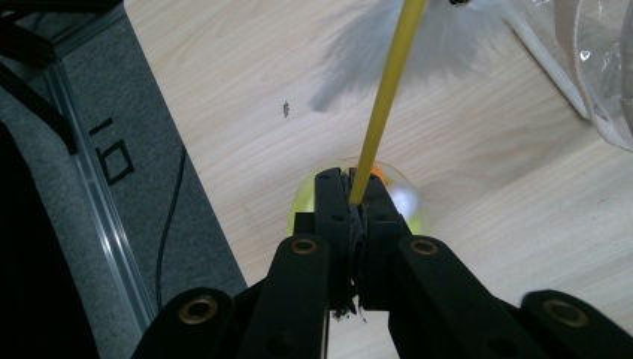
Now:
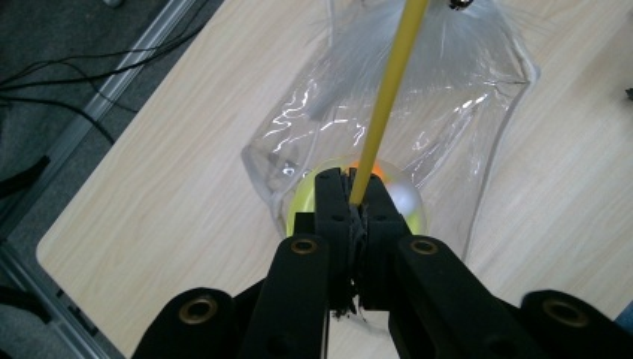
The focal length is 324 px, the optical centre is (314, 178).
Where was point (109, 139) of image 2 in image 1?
out of view
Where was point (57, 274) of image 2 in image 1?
[141, 26]
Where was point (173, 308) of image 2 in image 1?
on the gripper
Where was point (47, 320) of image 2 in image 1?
[72, 153]
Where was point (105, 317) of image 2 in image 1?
[180, 96]
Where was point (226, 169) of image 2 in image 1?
out of view
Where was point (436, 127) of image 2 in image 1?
out of view
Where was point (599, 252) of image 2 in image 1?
out of view
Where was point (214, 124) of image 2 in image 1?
out of view
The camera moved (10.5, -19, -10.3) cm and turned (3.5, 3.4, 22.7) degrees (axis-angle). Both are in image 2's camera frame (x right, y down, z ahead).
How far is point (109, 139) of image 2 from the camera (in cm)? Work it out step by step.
Match in image 1: out of view, so can't triangulate
Depth by eye ≈ 115.3 cm
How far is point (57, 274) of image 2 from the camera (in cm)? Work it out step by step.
Match in image 1: (141, 26)
Lens distortion: small
Corrected for the turn = (141, 26) rotated by (-3.5, -3.4, -22.7) degrees = (77, 126)
Parallax in y = 126 - 274 = -148 px
Pixels from centre = 126 - 178 = -52 px
Depth = (focal length · move down - pixels from centre · move ahead) / parallax = (324 · (-19) - (-52) · (-10.3)) / (-148) = (-6156 - 535.6) / (-148) = -6691.6 / (-148) = 45.2 cm
